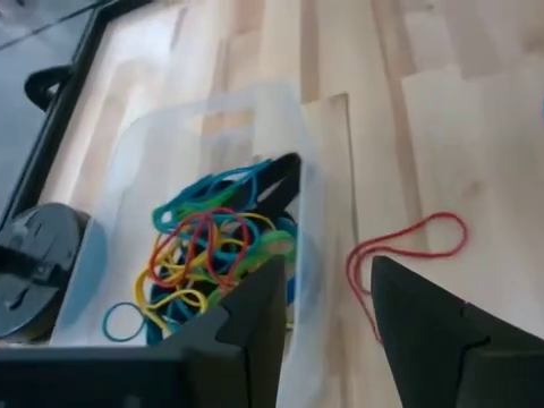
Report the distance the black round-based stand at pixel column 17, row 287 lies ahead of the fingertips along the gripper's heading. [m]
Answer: 0.169 metres
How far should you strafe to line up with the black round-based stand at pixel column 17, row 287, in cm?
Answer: left 24.7 centimetres
